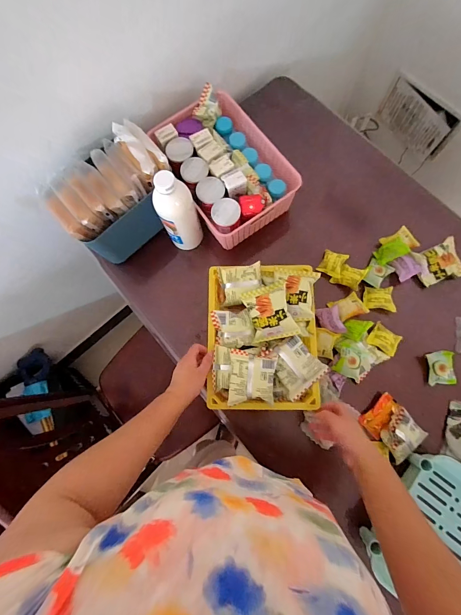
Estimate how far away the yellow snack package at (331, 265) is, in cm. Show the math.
Edge pixels: (342, 254), (330, 278)
Actual span ≈ 6.6 cm
Apparent span = √((342 - 330)² + (278 - 254)²) = 27 px
Focal length ≈ 300 px
Distance from the camera = focal length × actual span / apparent span = 300 × 6.6 / 27 = 73.3 cm
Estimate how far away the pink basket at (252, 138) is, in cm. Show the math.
Edge pixels: (189, 104), (269, 224)
Actual span ≈ 35.6 cm
Apparent span = √((269 - 189)² + (224 - 104)²) = 144 px
Distance from the camera = focal length × actual span / apparent span = 300 × 35.6 / 144 = 74.2 cm
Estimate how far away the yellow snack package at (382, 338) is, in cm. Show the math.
Edge pixels: (369, 332), (397, 350)
Actual span ≈ 7.3 cm
Apparent span = √((397 - 369)² + (350 - 332)²) = 33 px
Distance from the camera = focal length × actual span / apparent span = 300 × 7.3 / 33 = 66.4 cm
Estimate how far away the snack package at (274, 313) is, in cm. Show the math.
Edge pixels: (263, 285), (277, 339)
Actual span ≈ 11.1 cm
Apparent span = √((277 - 263)² + (339 - 285)²) = 56 px
Distance from the camera = focal length × actual span / apparent span = 300 × 11.1 / 56 = 59.5 cm
